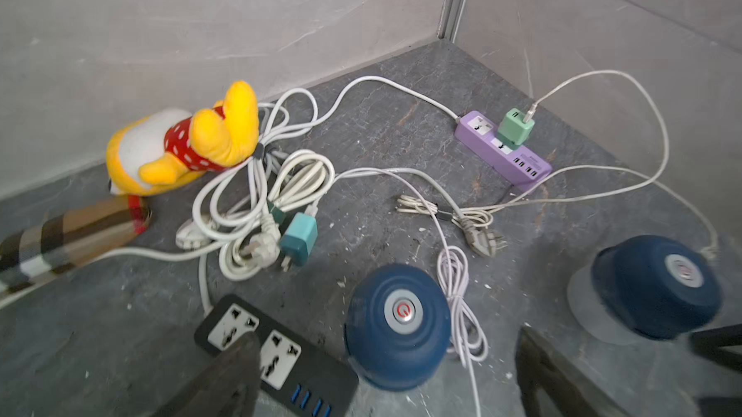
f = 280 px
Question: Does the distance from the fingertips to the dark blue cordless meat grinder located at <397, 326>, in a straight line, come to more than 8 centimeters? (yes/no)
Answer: Yes.

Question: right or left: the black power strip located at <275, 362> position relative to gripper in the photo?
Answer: Left.

